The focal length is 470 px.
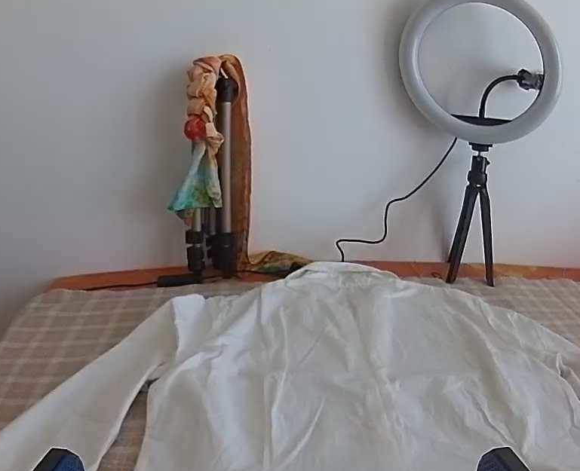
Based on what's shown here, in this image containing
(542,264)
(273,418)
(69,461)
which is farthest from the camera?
(542,264)

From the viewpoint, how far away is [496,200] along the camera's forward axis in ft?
2.494

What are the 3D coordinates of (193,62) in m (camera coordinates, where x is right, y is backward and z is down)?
(-0.132, -0.614, -0.247)

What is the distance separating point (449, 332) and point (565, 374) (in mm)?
155

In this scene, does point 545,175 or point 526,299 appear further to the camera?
point 545,175

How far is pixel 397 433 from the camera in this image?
367 millimetres

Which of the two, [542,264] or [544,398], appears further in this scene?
[542,264]

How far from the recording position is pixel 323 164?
28.40 inches

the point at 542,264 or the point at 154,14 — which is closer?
the point at 154,14

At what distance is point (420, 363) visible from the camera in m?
0.473

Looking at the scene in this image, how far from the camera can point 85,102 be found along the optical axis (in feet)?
2.150

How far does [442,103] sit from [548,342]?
401mm

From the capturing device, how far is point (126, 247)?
2.419 feet

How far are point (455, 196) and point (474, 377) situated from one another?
39.1cm

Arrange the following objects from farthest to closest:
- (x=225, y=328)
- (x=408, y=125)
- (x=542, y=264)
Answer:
(x=542, y=264), (x=408, y=125), (x=225, y=328)

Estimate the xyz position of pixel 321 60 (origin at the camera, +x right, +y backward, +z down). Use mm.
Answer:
(48, -669, -267)

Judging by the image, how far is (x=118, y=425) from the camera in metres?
0.362

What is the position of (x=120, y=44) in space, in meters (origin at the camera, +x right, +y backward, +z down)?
(-0.252, -0.633, -0.300)

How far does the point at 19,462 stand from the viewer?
1.024 ft

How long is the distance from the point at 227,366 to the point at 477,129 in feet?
1.637

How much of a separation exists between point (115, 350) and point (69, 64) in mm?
455

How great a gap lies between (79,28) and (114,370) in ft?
1.706

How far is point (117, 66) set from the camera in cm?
64.3
